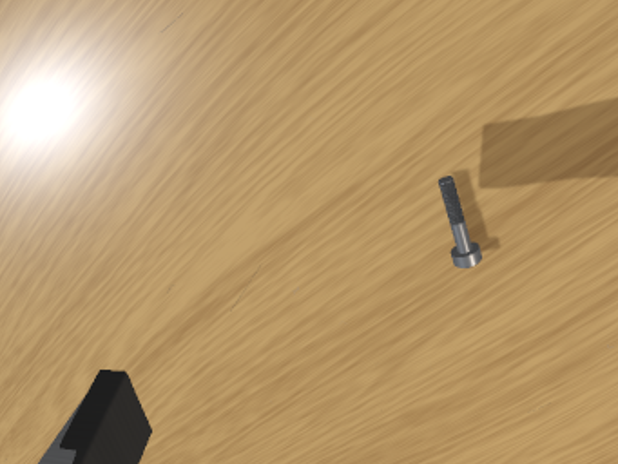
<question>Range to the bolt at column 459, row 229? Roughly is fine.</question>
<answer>15 centimeters.</answer>
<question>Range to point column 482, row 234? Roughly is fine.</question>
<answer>15 centimeters.</answer>
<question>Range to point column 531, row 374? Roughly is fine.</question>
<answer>17 centimeters.</answer>
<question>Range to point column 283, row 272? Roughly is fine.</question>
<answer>17 centimeters.</answer>
